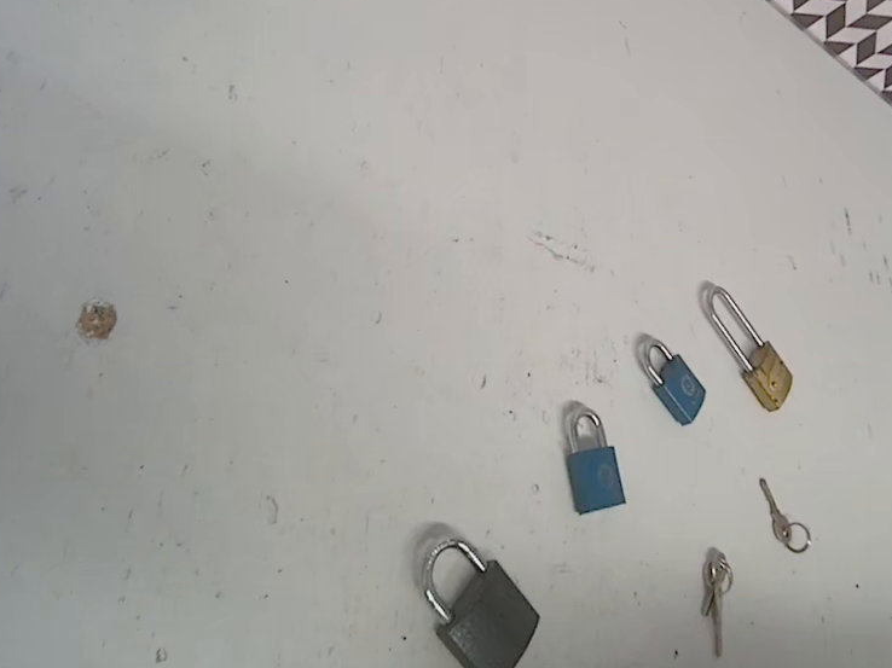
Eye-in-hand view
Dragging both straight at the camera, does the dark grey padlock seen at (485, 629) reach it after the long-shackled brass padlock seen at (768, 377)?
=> No
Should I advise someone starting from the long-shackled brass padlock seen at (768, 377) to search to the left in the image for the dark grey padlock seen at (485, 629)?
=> Yes
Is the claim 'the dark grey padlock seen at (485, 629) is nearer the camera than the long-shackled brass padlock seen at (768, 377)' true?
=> Yes
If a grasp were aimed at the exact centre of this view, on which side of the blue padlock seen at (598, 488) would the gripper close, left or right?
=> Left
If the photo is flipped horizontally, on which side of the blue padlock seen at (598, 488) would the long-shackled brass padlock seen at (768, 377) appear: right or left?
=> Left
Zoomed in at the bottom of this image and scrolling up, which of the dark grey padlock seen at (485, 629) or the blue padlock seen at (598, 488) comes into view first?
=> The dark grey padlock
